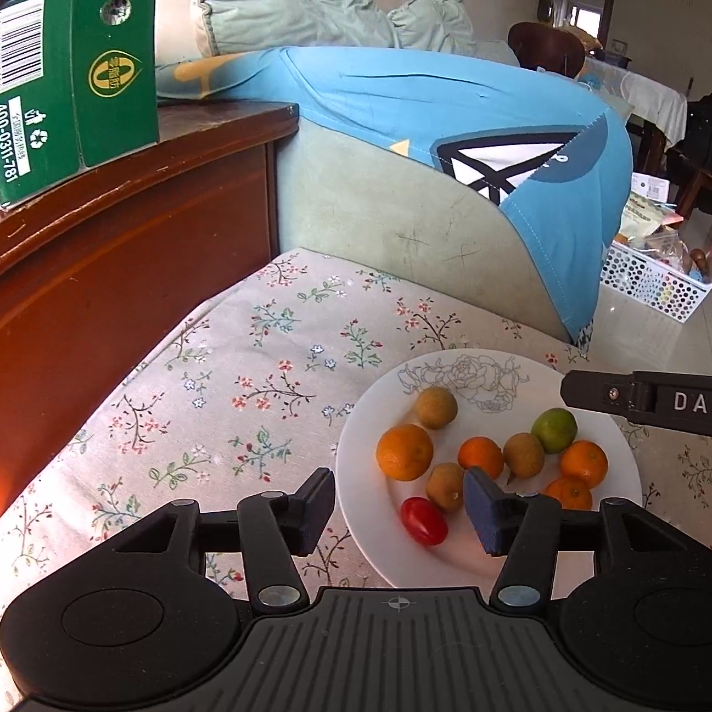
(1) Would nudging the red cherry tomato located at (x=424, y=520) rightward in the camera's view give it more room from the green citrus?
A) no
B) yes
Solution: A
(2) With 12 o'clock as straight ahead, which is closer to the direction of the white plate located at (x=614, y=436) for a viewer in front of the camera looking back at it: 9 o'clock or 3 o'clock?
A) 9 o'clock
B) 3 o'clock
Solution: A
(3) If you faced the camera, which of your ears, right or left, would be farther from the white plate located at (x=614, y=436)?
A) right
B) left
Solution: A
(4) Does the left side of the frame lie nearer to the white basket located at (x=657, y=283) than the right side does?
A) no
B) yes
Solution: A
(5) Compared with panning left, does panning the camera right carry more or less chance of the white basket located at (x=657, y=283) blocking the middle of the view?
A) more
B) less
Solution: A
